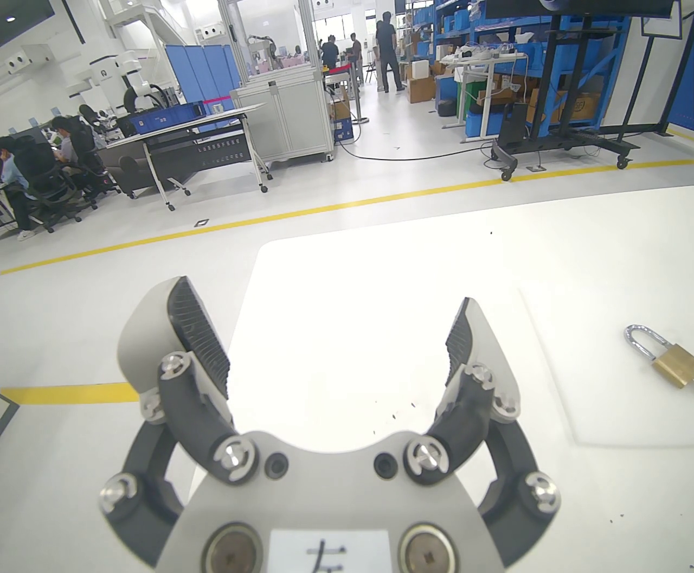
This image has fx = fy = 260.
[request] Not the pixel distance, the real one: how far is pixel [580, 502] from pixel [113, 88]?
A: 2.2 metres
B: 4.6 metres
[reply] B
[request] what depth is pixel [254, 71] at
A: 1.2 metres
B: 2.6 metres
[reply] B
[request] Is pixel [376, 421] further away from the camera than pixel [601, 88]?
A: No
B: Yes
[reply] A
